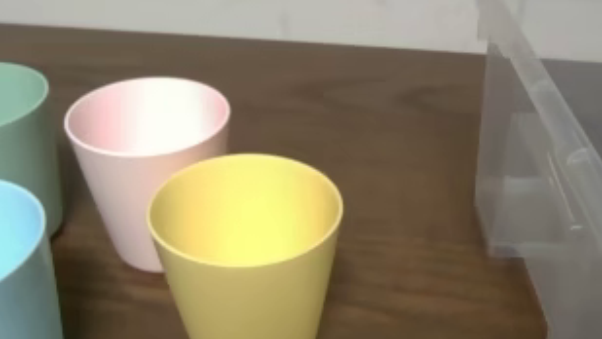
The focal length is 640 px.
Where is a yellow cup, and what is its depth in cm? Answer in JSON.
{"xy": [244, 213], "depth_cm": 29.8}
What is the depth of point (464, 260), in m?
0.369
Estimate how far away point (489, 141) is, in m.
0.349
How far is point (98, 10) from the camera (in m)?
0.581
